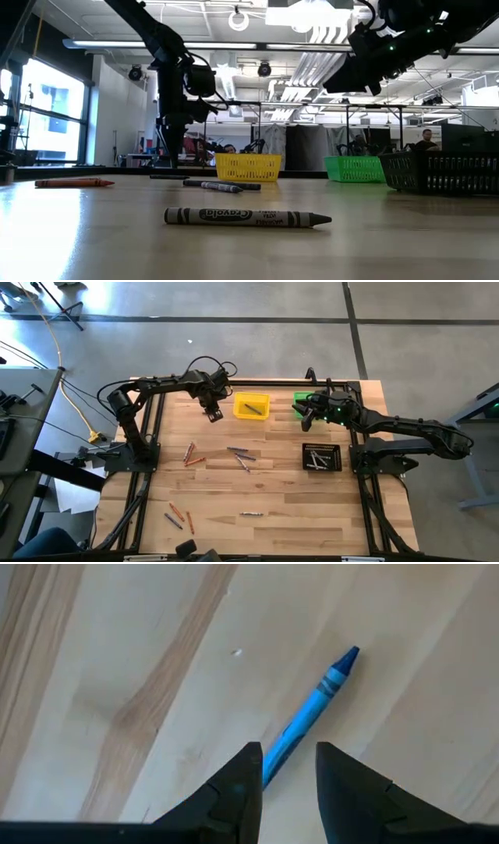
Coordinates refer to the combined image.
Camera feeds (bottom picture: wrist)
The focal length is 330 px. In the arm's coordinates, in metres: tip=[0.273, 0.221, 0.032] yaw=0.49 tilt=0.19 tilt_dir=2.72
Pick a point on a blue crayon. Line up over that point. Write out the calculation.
Blue crayon: pixel (313, 711)
Going straight down, the gripper lands at: (295, 726)
Gap right in the image: about 0.008 m
Gap up in the image: about 0.007 m
Image right, in the arm's axes = (cos(yaw), sin(yaw)) = (cos(0.49), sin(0.49)) = (0.882, 0.471)
Image up, in the arm's axes = (-sin(yaw), cos(yaw)) = (-0.471, 0.882)
Move = gap right * image right + gap up * image up = 0.008 * (0.882, 0.471) + 0.007 * (-0.471, 0.882) = (0.004, 0.010) m
Target = tip + move = (0.273, 0.221) + (0.004, 0.010) = (0.277, 0.231) m
Length of the move = sqrt(0.004^2 + 0.010^2) = 0.011 m
Lined up before moving (within 0.02 m)? 0.011 < 0.02, so yes
